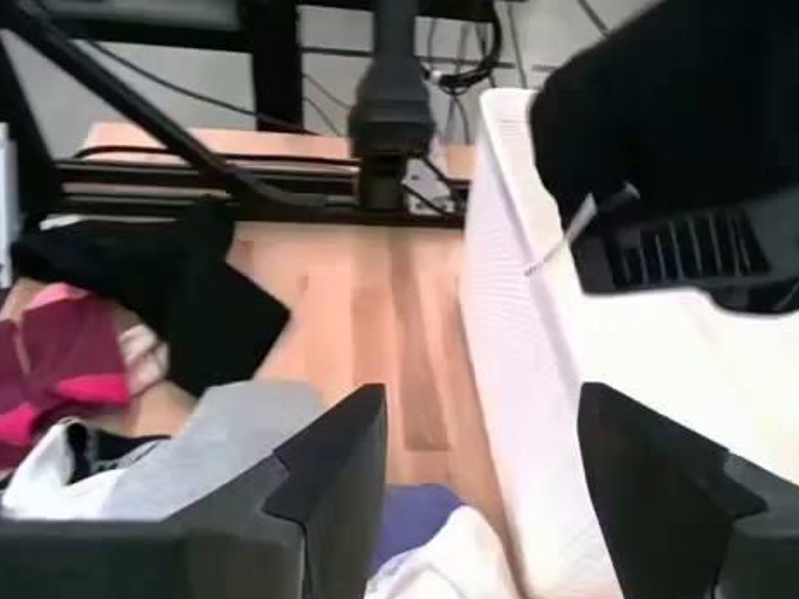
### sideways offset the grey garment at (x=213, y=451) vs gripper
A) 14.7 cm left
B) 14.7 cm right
A

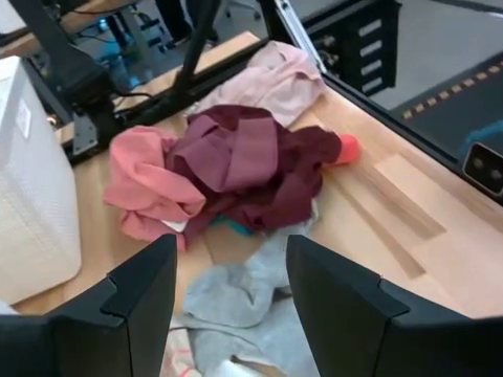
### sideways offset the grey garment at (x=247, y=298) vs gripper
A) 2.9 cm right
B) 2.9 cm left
A

